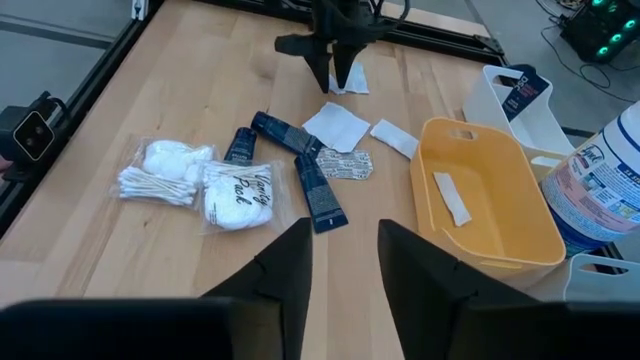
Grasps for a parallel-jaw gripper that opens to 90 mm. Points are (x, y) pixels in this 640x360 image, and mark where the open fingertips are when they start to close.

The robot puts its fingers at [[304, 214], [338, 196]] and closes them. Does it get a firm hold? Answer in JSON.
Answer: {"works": true}

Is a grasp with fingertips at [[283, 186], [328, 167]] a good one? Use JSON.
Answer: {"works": true}

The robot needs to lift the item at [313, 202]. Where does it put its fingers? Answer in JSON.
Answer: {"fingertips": [[294, 197], [331, 183]]}

